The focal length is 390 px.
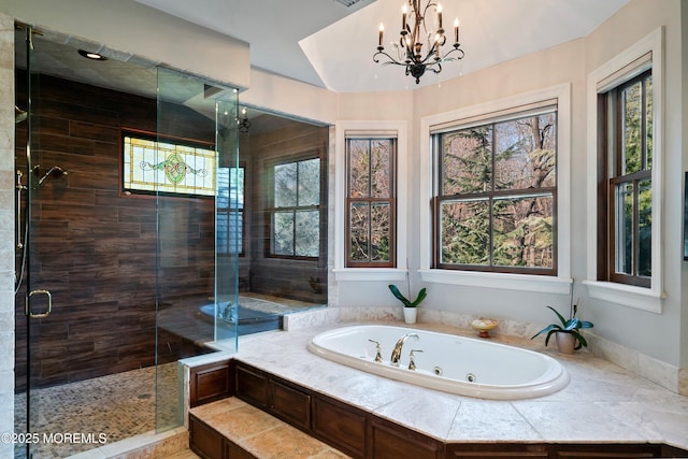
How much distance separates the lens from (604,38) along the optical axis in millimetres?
2742

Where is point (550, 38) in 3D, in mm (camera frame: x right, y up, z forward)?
(1611, 1489, 3066)

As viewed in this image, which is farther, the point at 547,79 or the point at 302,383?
the point at 547,79

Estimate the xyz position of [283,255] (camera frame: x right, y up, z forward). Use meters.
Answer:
(-0.67, -0.28, 4.32)

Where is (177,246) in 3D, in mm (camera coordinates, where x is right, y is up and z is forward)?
(-1279, -132, 3035)

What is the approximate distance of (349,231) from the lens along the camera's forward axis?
13.2 feet

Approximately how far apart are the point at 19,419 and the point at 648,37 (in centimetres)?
437

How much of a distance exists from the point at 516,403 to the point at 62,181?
12.2 feet

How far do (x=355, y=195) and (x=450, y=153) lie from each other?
102 centimetres

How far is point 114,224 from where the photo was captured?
3.59 m

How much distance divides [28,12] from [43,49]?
20.3 inches

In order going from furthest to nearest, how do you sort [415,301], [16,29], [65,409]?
[415,301]
[65,409]
[16,29]

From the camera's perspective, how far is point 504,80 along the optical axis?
338cm

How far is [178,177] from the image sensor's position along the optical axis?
3.07 metres

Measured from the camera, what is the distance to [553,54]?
311 cm

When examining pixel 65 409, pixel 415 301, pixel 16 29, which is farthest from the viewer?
pixel 415 301

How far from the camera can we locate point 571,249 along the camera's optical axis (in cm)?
299

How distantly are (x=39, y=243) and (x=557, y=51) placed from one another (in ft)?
14.5

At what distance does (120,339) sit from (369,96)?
10.9ft

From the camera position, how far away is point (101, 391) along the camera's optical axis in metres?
3.21

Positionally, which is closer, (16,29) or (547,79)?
(16,29)

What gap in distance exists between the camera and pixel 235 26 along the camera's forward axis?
2730 mm
